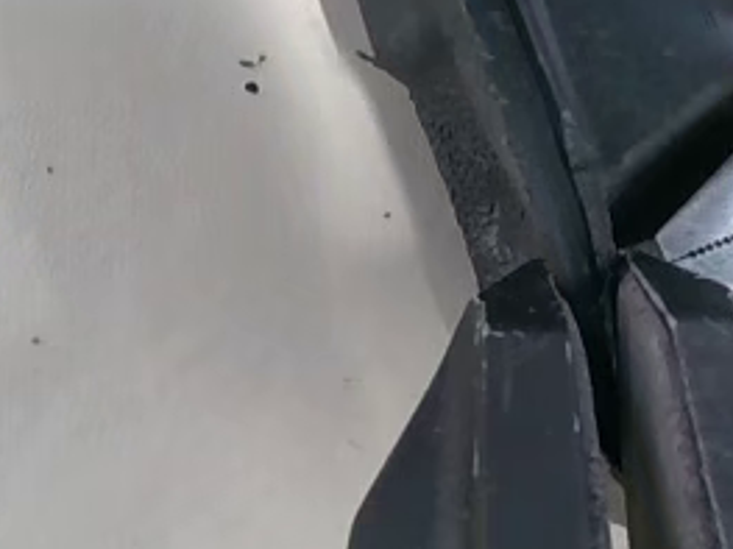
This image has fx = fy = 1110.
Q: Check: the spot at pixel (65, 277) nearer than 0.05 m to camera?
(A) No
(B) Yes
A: A
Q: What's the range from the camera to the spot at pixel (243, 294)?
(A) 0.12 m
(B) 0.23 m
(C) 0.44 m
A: A
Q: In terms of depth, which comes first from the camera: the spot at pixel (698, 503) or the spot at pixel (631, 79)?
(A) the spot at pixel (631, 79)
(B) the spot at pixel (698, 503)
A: B
